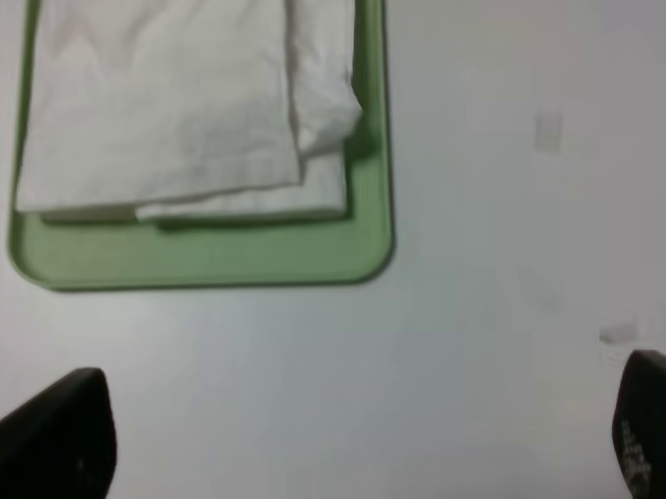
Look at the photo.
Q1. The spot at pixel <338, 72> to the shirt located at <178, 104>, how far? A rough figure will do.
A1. 113 mm

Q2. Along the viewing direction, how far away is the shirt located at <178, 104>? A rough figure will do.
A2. 438 mm

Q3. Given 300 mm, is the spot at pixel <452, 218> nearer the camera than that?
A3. nope

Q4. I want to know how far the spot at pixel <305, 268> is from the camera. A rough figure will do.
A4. 430 mm

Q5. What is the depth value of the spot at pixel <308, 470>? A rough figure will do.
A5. 406 mm

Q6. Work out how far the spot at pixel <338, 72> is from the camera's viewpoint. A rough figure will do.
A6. 441 mm

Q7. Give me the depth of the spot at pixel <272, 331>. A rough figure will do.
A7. 427 mm

